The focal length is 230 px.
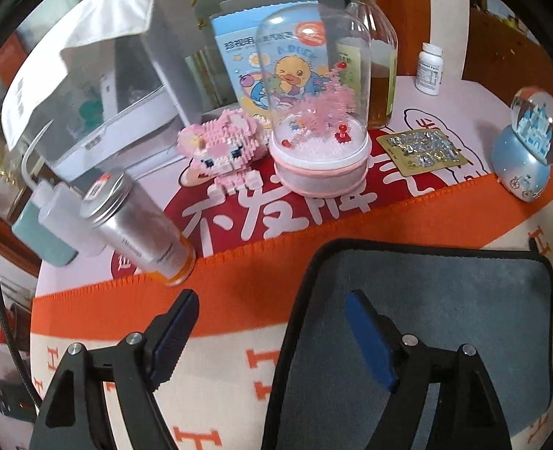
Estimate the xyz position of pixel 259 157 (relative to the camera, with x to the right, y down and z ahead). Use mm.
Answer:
(-19, -75, 246)

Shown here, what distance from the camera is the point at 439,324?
130 mm

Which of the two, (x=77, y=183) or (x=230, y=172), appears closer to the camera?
(x=230, y=172)

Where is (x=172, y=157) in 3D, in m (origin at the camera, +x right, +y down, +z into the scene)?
(-0.154, -0.102, 0.305)

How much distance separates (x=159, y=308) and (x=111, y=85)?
10.25 inches

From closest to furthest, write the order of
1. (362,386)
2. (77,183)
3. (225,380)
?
(362,386)
(225,380)
(77,183)

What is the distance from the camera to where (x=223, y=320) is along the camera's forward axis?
177 mm

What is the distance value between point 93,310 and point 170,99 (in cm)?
27.5

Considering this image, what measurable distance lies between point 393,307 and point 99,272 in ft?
1.09

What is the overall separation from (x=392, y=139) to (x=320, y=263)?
19.9cm

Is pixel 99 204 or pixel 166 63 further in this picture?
pixel 166 63

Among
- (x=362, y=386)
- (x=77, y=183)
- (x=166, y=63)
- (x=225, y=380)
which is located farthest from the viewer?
(x=77, y=183)

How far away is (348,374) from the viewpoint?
12.4 cm

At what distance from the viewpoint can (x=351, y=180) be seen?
0.21 metres

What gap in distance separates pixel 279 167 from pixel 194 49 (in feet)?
0.94

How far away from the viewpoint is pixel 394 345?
0.226 feet

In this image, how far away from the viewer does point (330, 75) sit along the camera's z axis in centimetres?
16.3

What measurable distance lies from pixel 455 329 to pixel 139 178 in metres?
0.43

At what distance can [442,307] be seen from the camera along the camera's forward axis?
5.36 inches

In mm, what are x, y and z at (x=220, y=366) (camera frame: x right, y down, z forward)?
(-45, 115, 155)

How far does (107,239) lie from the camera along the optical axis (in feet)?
0.45

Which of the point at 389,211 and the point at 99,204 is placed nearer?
the point at 99,204

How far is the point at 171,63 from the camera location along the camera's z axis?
211mm
